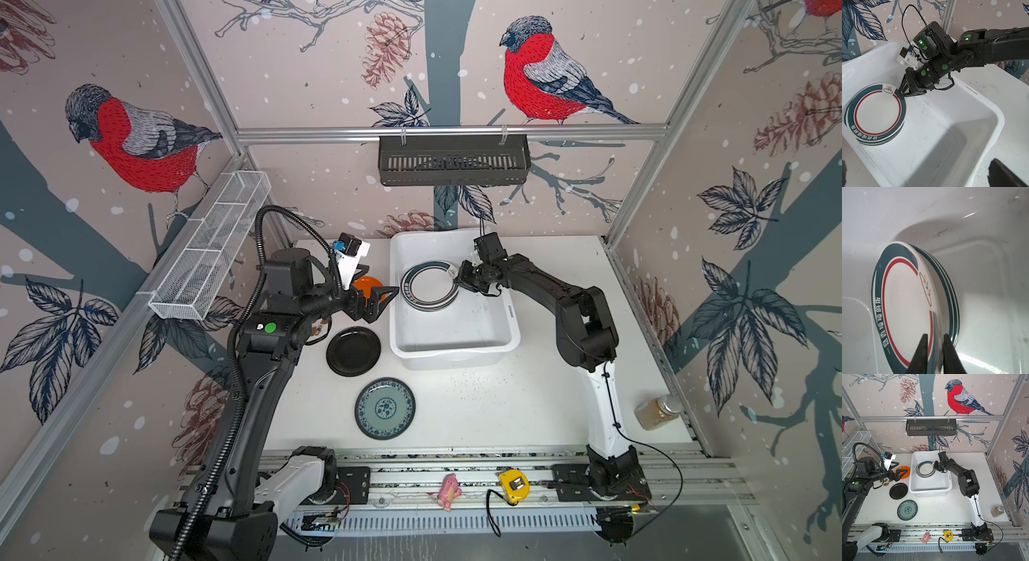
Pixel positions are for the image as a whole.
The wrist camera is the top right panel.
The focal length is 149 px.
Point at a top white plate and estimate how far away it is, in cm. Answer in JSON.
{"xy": [876, 109], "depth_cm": 48.4}
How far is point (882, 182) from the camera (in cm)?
25.1
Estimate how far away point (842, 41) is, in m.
0.552
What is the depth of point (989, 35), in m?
0.305
